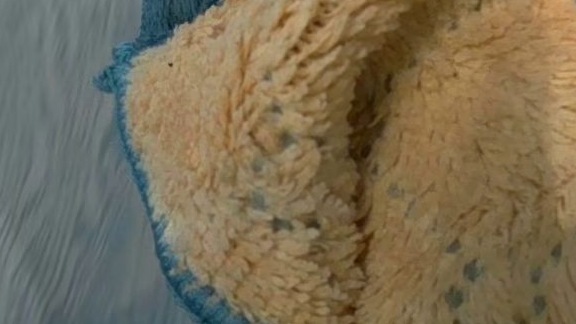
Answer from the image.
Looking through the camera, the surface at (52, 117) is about 357 millimetres away.
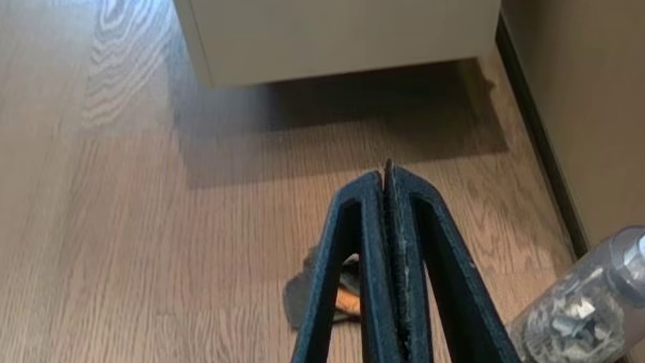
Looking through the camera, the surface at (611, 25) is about 655 millimetres away.
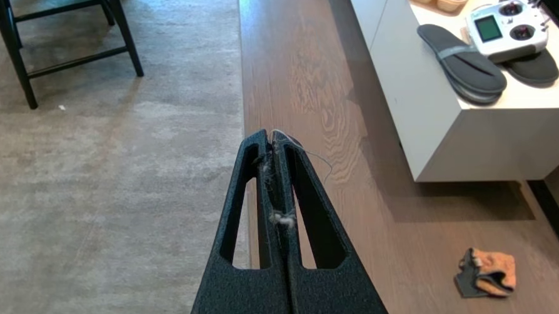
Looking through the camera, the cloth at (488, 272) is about 1109 millimetres away.
